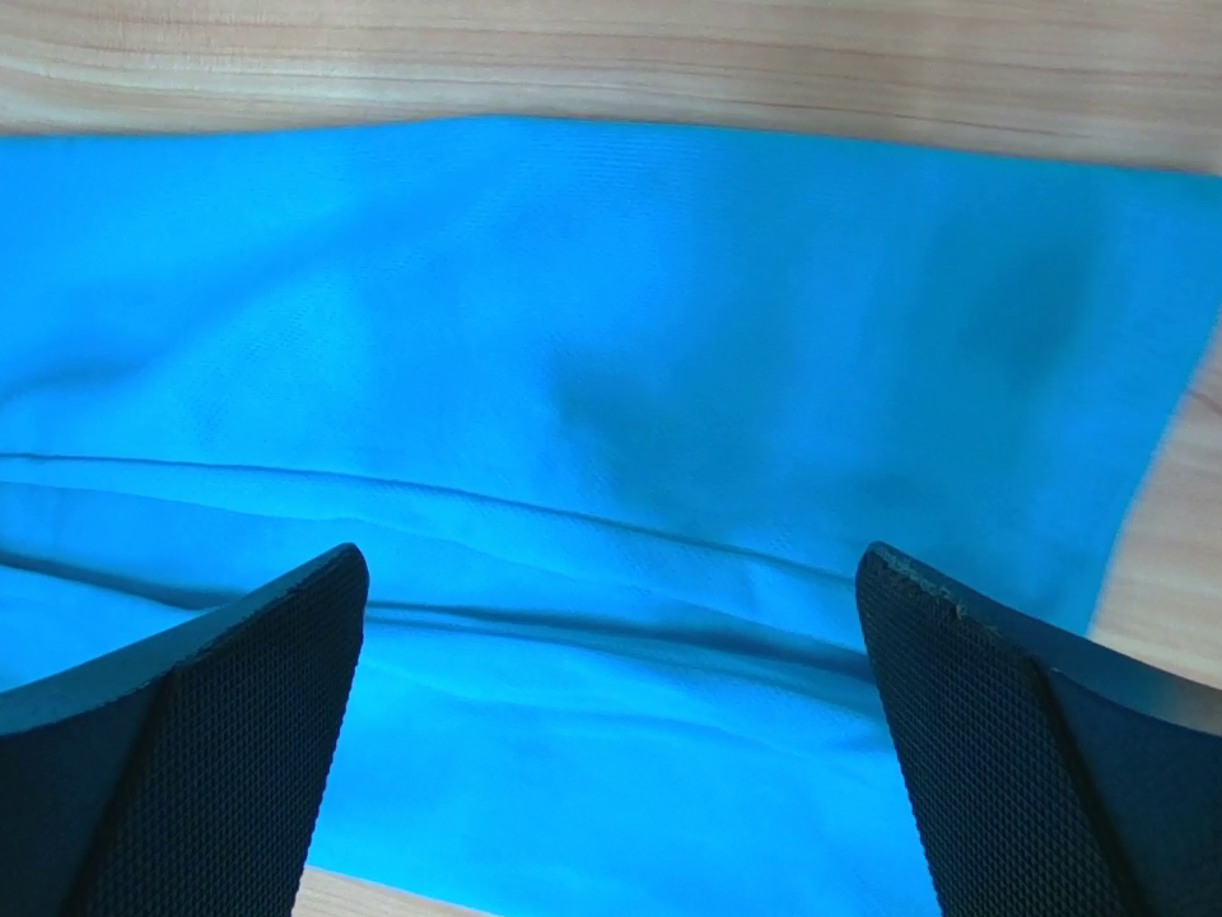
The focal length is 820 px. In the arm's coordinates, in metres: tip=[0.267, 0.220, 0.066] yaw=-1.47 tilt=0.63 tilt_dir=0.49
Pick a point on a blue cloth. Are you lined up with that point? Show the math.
Blue cloth: pixel (610, 364)
Spot straight below the gripper: (677, 465)
Gap right in the image ≈ -0.017 m
Gap up in the image ≈ 0.024 m
Image right, in the arm's axes = (cos(yaw), sin(yaw)) = (cos(-1.47), sin(-1.47)) = (0.101, -0.995)
Image up, in the arm's axes = (-sin(yaw), cos(yaw)) = (0.995, 0.101)
Move = gap right × image right + gap up × image up = -0.017 × (0.101, -0.995) + 0.024 × (0.995, 0.101) = (0.022, 0.019) m
New position = tip + move = (0.267, 0.220) + (0.022, 0.019) = (0.289, 0.239) m
Length of the move = √(0.022² + 0.019²) = 0.029 m
Lined up (within 0.02 m)? 0.029 ≥ 0.02, so no
